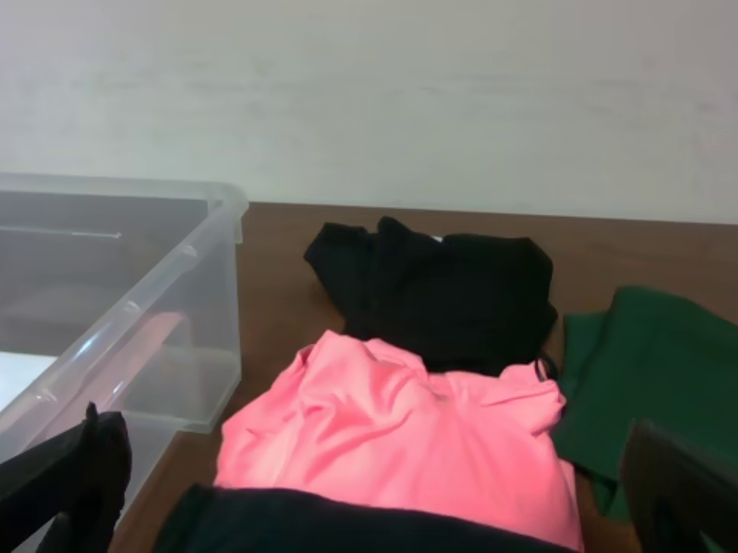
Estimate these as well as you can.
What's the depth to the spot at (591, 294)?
~18 in.

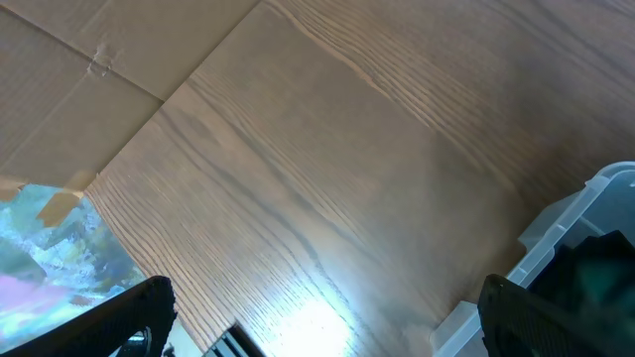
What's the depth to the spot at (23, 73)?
~16 in.

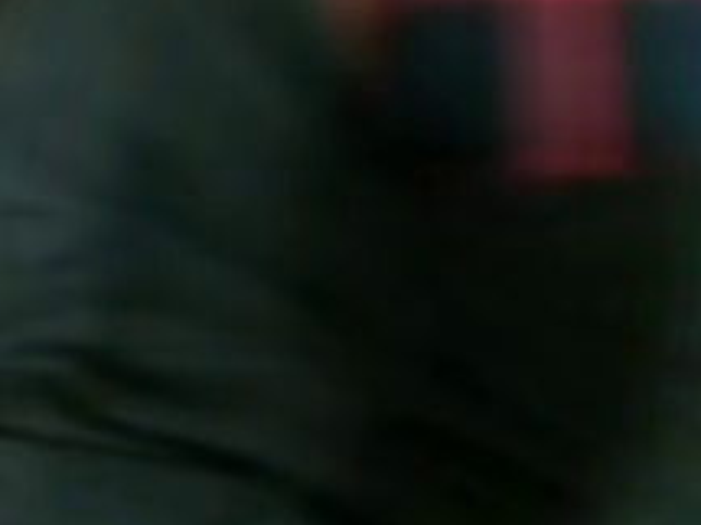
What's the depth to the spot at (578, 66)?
~16 in.

